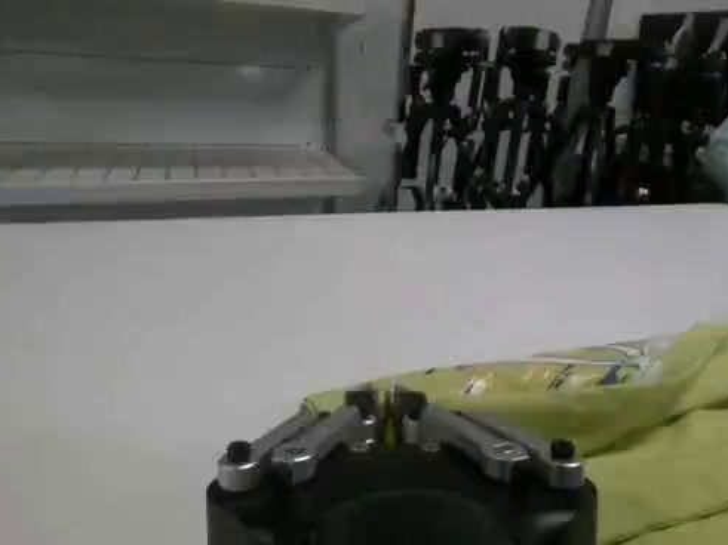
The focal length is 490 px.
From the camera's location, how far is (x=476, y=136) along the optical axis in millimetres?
1172

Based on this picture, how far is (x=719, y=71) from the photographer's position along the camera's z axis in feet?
4.478

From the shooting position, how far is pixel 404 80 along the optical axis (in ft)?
3.079

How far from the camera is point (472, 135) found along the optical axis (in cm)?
117.1

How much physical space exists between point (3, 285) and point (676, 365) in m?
0.490

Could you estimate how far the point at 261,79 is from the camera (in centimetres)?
128.3

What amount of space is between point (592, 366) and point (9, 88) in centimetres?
134.2

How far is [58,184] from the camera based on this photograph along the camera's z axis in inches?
35.29

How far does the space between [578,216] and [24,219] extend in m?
1.263

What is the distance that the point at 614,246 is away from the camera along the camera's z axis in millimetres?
584

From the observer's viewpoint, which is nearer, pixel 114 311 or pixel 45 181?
pixel 114 311

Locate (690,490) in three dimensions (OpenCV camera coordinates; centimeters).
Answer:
(15.5, 10.4, 23.2)

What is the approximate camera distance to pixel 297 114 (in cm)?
135.0

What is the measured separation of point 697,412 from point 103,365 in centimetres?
36.2

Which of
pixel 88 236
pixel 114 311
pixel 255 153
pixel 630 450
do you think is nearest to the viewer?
pixel 630 450

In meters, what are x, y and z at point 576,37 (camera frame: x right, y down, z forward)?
(0.792, -0.878, 1.841)

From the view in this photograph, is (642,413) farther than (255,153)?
No

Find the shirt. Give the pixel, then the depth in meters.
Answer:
(710, 415), 0.288 meters
